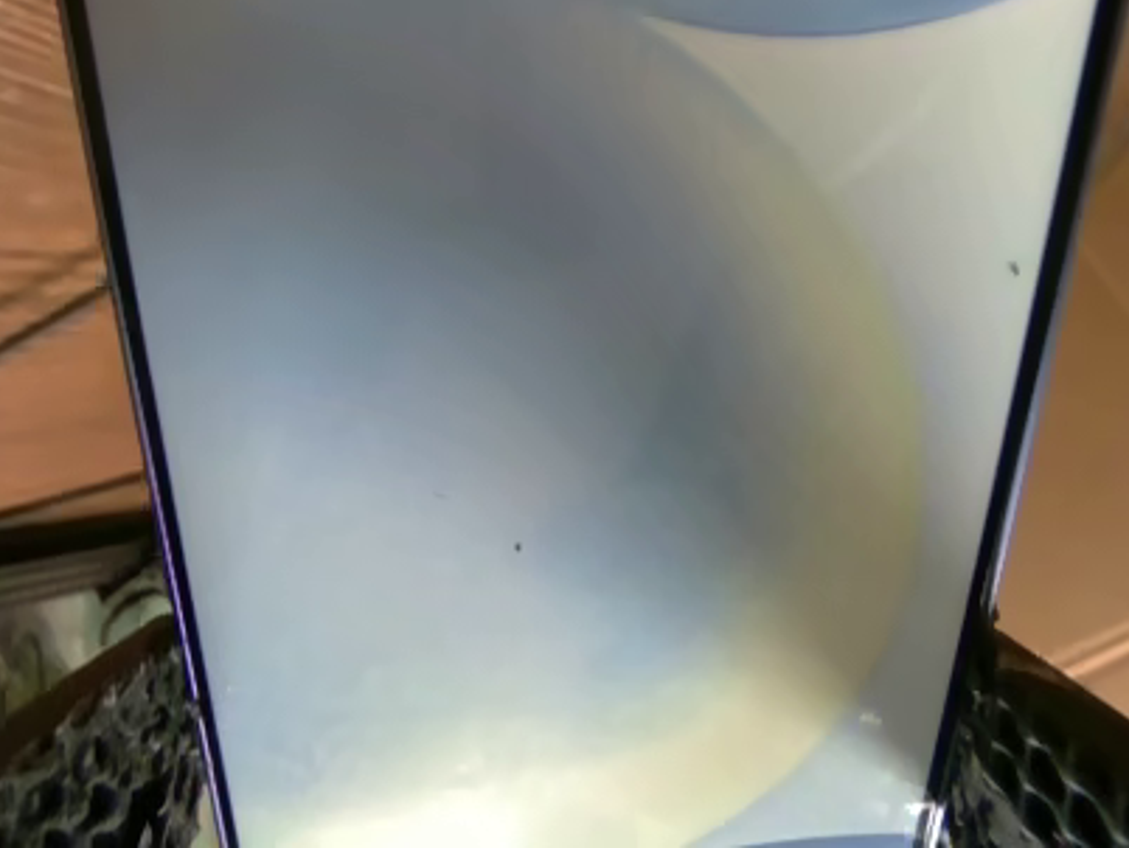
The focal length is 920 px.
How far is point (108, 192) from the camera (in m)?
0.069
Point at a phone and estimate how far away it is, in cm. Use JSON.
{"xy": [593, 119], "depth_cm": 6.8}
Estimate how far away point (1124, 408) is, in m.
0.860
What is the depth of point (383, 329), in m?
0.073
